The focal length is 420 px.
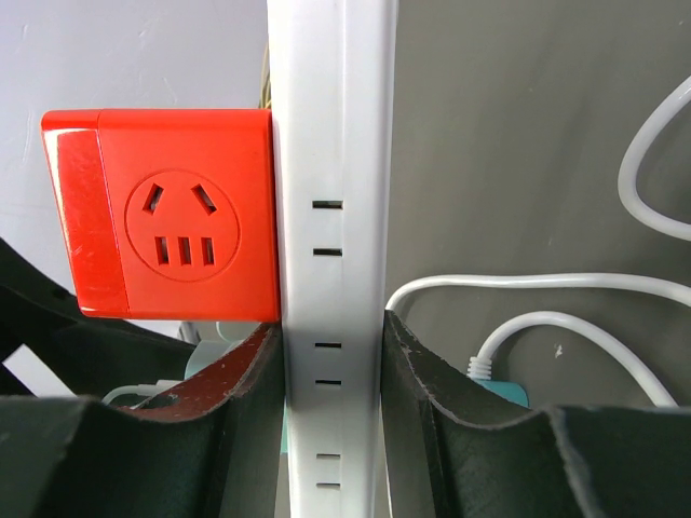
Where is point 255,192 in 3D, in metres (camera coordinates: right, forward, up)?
(-0.024, 0.114, 0.019)

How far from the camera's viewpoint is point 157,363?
7.62 inches

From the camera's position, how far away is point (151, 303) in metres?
0.126

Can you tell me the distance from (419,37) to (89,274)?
333 mm

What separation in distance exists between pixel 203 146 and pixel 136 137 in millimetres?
17

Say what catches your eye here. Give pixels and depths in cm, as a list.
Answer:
- red cube [173,210]: 11.5 cm

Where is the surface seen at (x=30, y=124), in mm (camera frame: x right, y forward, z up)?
(-456, 605, 200)

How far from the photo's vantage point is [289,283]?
0.389ft

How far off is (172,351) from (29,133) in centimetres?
60.9

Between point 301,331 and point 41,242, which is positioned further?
point 41,242

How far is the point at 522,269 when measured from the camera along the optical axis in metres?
0.241

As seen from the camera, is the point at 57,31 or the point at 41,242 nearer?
the point at 57,31

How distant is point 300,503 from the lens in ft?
0.489

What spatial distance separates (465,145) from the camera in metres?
0.292

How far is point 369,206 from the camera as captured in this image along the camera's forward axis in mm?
110

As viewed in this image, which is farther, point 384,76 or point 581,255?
point 581,255

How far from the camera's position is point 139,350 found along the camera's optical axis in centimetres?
19.1

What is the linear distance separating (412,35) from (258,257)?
32.2 centimetres
